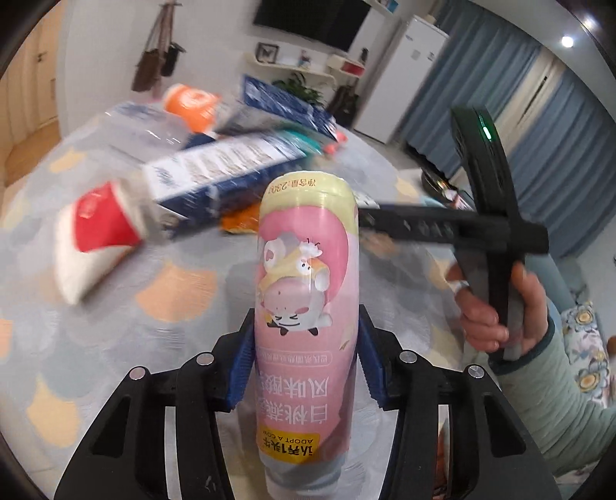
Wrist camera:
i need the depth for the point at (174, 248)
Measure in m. About 0.150 m from the camera.
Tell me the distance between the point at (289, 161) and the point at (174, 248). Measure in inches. It comes to 4.4 in.
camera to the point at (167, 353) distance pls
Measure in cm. The camera is 11.1 cm from the point at (167, 353).
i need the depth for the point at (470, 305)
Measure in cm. 15.6 cm.
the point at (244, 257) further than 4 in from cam yes
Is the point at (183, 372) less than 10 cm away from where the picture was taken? yes
